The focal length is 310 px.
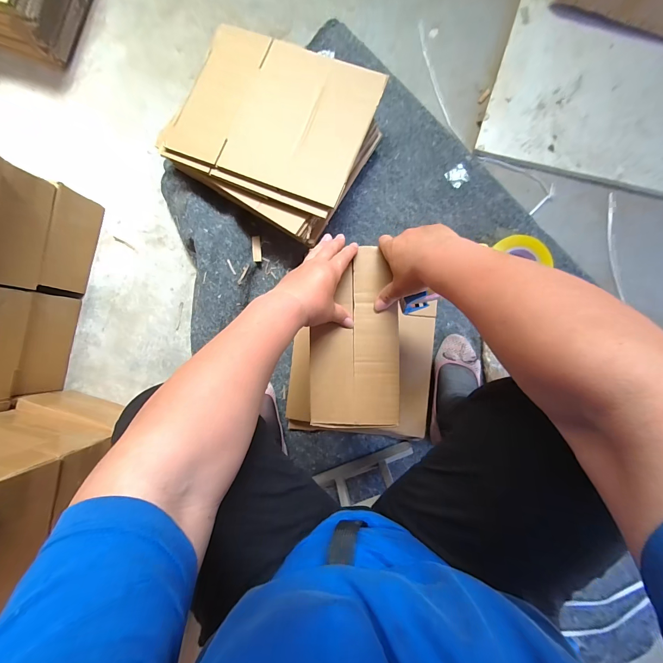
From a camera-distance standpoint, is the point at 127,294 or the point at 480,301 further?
the point at 127,294

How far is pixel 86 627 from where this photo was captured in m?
0.14

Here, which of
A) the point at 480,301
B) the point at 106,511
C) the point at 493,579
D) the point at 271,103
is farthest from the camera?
the point at 271,103

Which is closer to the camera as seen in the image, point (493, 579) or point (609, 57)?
point (493, 579)

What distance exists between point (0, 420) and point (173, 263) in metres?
0.44

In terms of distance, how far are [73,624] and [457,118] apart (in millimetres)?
947

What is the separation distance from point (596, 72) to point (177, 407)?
1.04 metres

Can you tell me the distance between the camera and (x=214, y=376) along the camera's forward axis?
9.83 inches

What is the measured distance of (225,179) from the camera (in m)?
0.61

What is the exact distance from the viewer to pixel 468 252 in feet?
0.92

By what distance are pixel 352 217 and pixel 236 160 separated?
0.886 ft

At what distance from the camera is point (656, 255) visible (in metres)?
0.66

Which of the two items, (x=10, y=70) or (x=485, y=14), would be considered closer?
(x=485, y=14)

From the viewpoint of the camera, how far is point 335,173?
1.939 feet

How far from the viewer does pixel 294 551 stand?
0.35 m

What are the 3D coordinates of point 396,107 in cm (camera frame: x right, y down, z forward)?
(15.2, -52.4, 71.7)

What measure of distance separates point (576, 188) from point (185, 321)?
95.0 cm

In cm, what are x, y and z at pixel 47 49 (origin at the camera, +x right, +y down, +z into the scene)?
(-69.4, -69.0, 74.7)

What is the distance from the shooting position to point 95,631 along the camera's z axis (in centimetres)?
14.5

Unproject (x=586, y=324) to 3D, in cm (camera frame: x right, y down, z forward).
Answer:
(15.1, -0.4, 18.1)

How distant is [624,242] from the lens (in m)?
0.68

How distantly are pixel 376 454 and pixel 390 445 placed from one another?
0.04m

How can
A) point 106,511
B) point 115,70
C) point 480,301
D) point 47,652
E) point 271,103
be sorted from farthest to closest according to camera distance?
point 115,70 → point 271,103 → point 480,301 → point 106,511 → point 47,652
